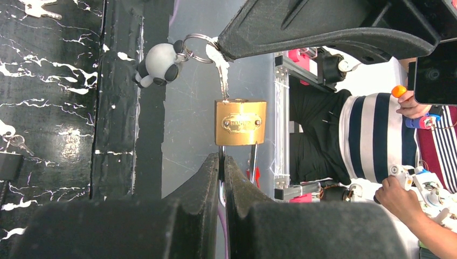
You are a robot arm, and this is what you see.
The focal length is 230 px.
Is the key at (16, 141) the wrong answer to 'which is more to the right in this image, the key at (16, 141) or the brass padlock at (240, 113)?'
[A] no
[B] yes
B
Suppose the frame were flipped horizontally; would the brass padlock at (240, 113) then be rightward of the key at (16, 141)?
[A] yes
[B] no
B
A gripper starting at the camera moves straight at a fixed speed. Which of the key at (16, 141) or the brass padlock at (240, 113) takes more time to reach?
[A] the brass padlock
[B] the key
B
